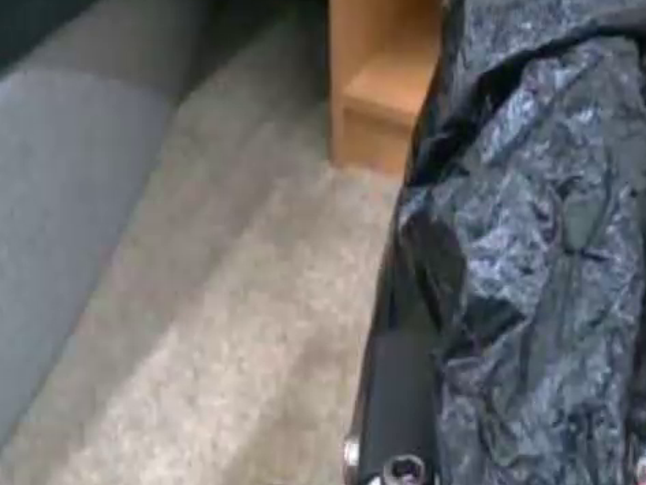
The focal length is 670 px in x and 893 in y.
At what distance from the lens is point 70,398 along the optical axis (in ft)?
1.726

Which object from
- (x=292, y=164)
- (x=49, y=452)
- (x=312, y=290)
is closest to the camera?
(x=49, y=452)

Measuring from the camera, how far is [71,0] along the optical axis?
1.617 feet

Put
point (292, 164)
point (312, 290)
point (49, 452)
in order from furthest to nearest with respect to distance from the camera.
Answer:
1. point (292, 164)
2. point (312, 290)
3. point (49, 452)

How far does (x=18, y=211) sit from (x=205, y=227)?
0.642 feet

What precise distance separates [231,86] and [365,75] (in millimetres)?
205

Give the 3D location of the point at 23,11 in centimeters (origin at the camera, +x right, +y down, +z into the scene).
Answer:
(-18.6, -10.8, 45.5)

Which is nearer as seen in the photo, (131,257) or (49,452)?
(49,452)

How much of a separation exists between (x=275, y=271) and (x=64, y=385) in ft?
0.610

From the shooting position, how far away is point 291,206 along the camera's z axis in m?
0.680

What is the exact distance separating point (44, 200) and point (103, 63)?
0.394 ft

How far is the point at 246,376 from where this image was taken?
534mm

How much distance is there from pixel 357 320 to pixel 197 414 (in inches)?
5.72

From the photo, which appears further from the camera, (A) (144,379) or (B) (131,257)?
(B) (131,257)

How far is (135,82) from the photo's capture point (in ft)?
2.207

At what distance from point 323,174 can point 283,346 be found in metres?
0.204

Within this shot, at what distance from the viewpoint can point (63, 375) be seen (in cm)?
54.1

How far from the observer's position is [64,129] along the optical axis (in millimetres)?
543

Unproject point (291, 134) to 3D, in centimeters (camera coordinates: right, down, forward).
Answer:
(-3.4, -9.0, 77.1)

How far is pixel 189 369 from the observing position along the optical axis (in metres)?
0.540

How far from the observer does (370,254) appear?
629 mm

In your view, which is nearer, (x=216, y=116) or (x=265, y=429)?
(x=265, y=429)

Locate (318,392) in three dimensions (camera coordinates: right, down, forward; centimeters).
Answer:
(-0.3, 8.7, 51.7)
